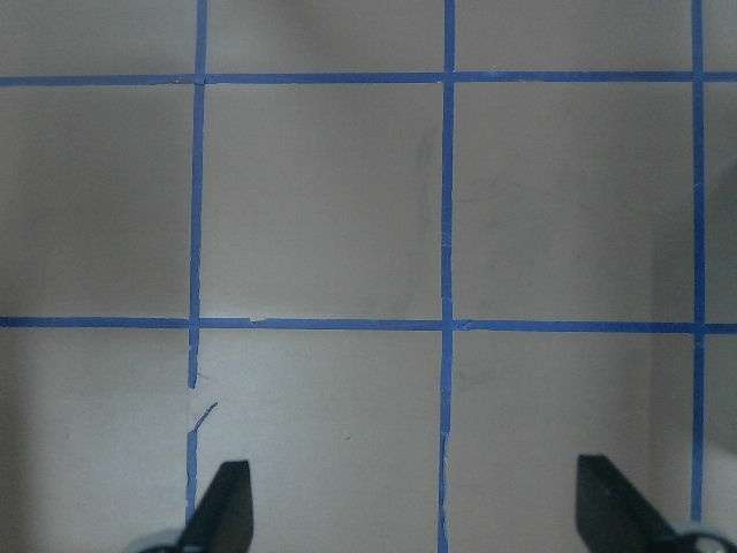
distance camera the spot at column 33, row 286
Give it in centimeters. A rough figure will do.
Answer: 53 cm
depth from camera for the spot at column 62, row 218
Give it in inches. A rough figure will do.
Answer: 21 in
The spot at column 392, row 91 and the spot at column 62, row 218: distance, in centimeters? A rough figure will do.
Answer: 35 cm
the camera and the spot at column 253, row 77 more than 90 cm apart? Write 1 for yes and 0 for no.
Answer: 0
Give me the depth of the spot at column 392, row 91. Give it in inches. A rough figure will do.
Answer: 20 in
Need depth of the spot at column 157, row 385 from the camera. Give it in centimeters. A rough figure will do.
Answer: 52 cm
